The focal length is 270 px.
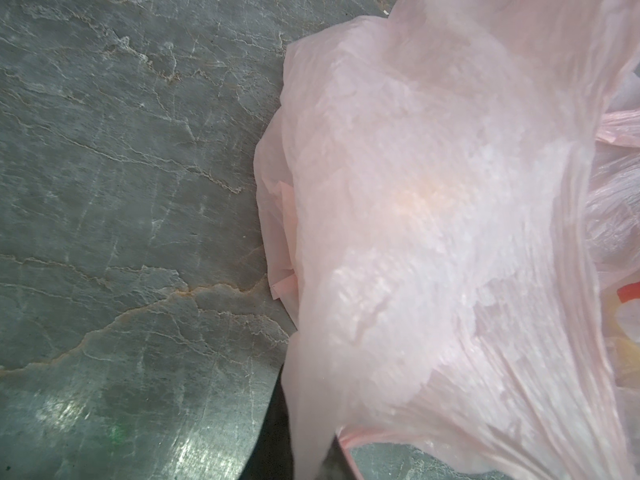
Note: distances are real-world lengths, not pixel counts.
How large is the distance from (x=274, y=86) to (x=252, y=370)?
0.613 ft

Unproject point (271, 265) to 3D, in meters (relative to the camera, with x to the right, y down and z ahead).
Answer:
(-0.033, 0.015, 0.175)

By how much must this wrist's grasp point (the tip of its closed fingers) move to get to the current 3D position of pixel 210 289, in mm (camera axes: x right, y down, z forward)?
(-57, -20, 61)

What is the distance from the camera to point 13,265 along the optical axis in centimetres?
11.6

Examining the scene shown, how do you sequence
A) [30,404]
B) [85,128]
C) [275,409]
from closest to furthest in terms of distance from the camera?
[275,409] < [30,404] < [85,128]

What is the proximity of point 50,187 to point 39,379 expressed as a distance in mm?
88

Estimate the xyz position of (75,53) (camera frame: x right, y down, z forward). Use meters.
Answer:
(-0.144, -0.102, 0.141)

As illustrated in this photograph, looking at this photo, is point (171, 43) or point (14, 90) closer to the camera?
point (14, 90)

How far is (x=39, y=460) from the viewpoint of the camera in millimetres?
112

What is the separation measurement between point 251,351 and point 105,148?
139mm

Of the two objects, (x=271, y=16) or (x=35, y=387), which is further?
(x=271, y=16)

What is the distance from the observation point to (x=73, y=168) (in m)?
0.13

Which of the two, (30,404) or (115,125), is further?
(115,125)

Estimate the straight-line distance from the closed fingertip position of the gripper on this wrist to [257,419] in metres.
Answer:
0.09

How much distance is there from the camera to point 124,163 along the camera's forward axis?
0.14m

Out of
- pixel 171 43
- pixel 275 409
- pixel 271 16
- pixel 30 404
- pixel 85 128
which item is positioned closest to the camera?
pixel 275 409

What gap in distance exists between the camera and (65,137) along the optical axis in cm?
13.3

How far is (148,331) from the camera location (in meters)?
0.14

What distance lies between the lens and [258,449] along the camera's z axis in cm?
6.9

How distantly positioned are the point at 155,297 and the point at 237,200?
72mm

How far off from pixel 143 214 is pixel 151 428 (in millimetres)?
105

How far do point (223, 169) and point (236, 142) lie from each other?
0.84 inches

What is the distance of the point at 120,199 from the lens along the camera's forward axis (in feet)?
0.46

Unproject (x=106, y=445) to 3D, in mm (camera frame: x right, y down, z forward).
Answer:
(-103, 92, 124)

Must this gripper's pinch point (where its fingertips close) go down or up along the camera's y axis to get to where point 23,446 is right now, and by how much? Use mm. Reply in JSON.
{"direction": "down", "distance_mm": 38}

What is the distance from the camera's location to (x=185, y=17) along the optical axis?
17.6 centimetres
